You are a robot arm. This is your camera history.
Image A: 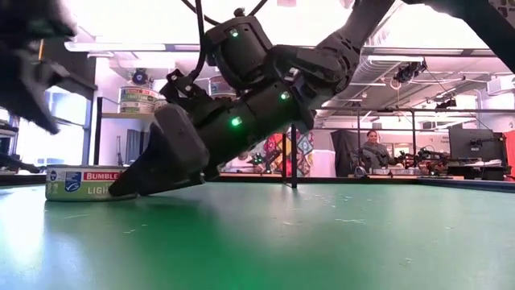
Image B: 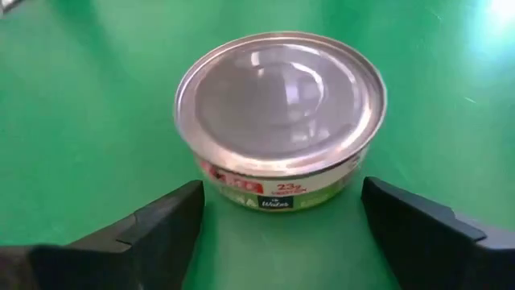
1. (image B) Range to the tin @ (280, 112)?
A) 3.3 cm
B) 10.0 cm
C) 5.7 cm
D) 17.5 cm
B
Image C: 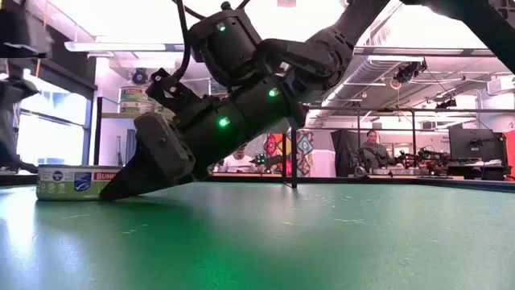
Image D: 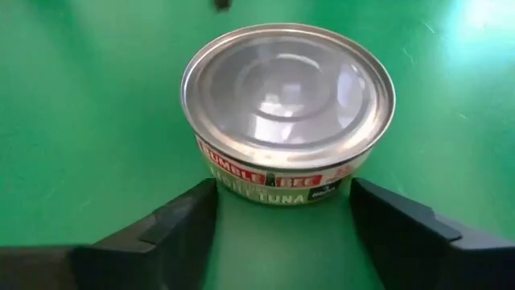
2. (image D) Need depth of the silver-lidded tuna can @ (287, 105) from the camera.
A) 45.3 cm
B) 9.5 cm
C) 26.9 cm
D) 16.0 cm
B
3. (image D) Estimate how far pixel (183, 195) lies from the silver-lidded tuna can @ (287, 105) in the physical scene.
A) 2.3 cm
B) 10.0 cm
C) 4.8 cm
C
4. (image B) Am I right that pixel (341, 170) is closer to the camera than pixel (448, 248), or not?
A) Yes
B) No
B
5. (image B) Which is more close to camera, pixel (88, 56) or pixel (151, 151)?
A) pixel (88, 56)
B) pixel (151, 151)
B
